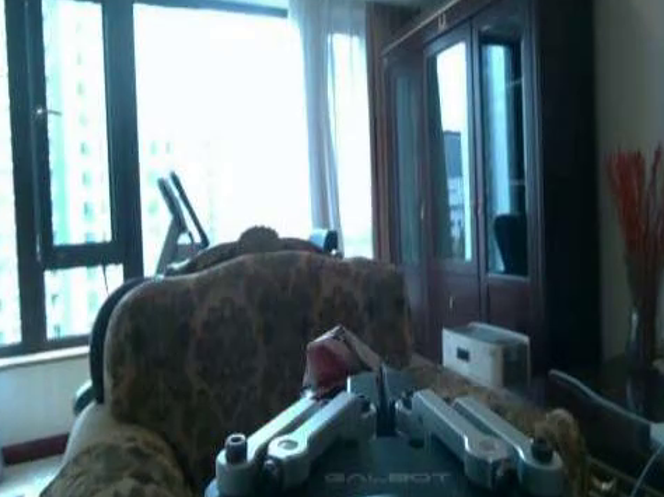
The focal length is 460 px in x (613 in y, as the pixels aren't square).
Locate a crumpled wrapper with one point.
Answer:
[334, 359]

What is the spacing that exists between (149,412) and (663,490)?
1459mm

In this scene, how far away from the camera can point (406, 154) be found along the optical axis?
3348 millimetres

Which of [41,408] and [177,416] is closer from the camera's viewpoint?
[177,416]

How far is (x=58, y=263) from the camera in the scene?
3088 mm

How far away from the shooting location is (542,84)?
2.168 metres

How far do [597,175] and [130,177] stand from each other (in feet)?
9.630

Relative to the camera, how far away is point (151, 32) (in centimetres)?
327.5

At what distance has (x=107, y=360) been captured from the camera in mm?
1274

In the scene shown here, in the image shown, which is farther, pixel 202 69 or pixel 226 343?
pixel 202 69

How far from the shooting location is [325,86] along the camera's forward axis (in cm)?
357.4

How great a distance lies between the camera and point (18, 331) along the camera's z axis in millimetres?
3048

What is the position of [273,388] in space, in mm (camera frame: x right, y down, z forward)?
(-170, 311, 1373)

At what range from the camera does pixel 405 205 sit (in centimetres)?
337.3

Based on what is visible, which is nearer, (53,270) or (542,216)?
(542,216)

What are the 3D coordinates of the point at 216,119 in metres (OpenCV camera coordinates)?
(-0.861, -0.729, 3.451)

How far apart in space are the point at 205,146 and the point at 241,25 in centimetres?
75.4

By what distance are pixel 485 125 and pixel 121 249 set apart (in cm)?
249.1
